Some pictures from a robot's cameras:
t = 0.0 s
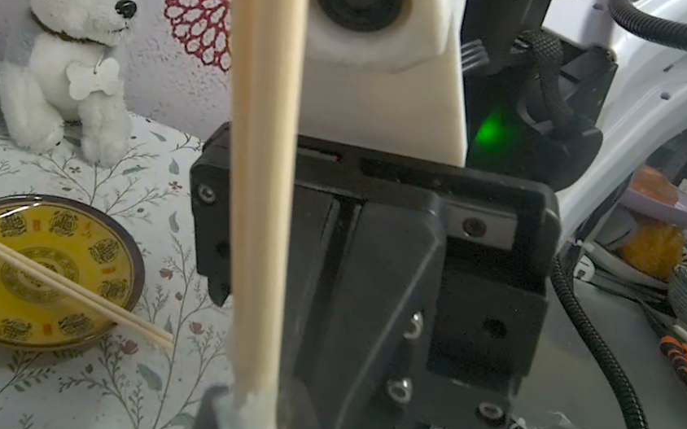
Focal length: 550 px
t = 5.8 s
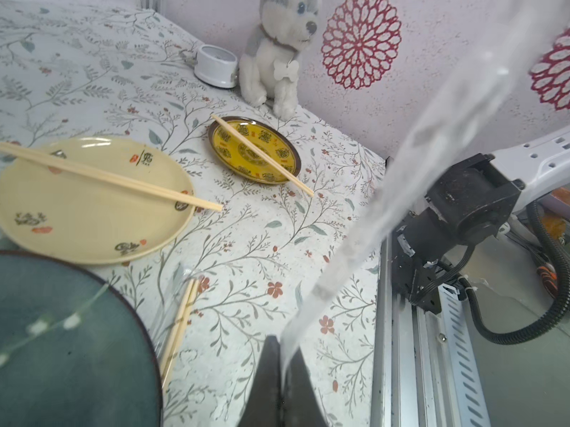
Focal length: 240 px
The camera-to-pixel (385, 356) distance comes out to 257 millimeters.
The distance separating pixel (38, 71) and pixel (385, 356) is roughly 538 millimeters.
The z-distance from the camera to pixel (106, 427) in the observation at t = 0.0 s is 349 millimeters.
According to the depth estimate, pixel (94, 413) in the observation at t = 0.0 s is 353 millimeters from the camera.
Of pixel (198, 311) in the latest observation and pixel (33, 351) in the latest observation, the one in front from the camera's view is pixel (33, 351) in the latest observation.
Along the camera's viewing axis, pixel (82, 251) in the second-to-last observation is 448 millimeters out.
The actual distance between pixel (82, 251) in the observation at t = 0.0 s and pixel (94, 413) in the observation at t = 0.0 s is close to 143 millimeters.
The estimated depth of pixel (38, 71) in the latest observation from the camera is 312 millimeters.
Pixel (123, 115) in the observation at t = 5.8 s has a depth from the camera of 324 millimeters.
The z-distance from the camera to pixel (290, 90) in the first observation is 61 millimeters.
